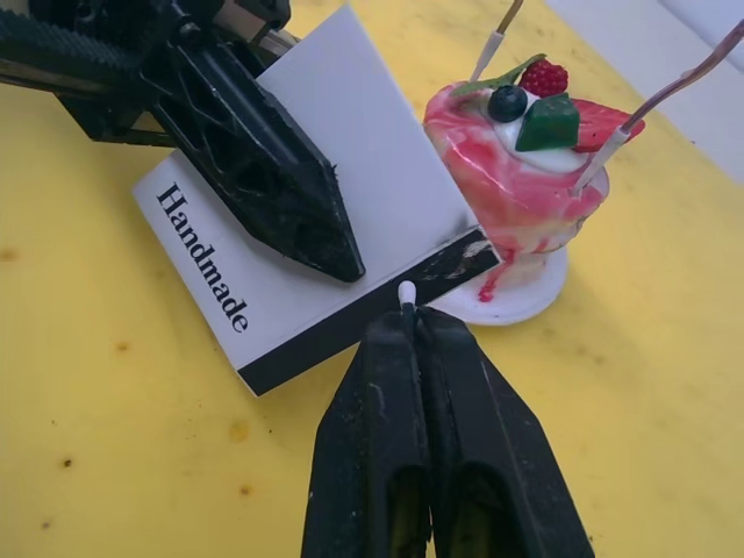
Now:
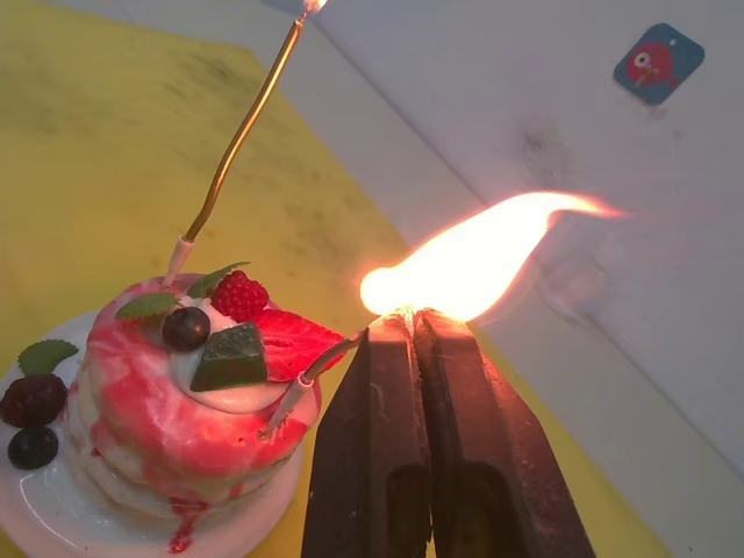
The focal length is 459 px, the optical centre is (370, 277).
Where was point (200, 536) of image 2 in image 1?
[498, 295]
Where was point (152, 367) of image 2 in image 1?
[482, 135]
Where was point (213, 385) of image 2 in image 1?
[533, 146]
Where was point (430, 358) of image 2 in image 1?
on the gripper
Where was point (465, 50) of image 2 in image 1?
out of view
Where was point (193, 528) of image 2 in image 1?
[495, 286]
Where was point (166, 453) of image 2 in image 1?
[499, 199]
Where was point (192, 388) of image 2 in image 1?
[516, 149]
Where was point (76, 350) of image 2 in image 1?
hidden
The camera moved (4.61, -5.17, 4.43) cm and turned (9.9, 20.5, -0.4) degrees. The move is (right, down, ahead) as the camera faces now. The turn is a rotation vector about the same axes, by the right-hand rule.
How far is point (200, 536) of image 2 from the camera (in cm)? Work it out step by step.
In image 1: (498, 295)
Lens distortion: small
With the camera's turn undone = (498, 295) rotated by (-9.9, -20.5, 0.4) degrees = (331, 375)
Parallax in y = 375 - 536 = -161 px
Pixels from centre = 375 - 277 = 98 px
Depth = (focal length × move down - pixels from centre × move ahead) / parallax = (459 × (-5.17) - 98 × 4.43) / (-161) = (-2373.03 - 434.14) / (-161) = -2807.17 / (-161) = 17.4 cm
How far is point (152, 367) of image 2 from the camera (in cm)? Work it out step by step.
In image 1: (482, 135)
Lens distortion: small
With the camera's turn undone = (482, 135) rotated by (-9.9, -20.5, 0.4) degrees = (315, 221)
Parallax in x = 315 - 152 = 163 px
Pixels from centre = 315 - 370 = -55 px
Depth = (focal length × move right - pixels from centre × move ahead) / parallax = (459 × 4.61 - (-55) × 4.43) / 163 = (2115.99 - (-243.65)) / 163 = 2359.64 / 163 = 14.5 cm
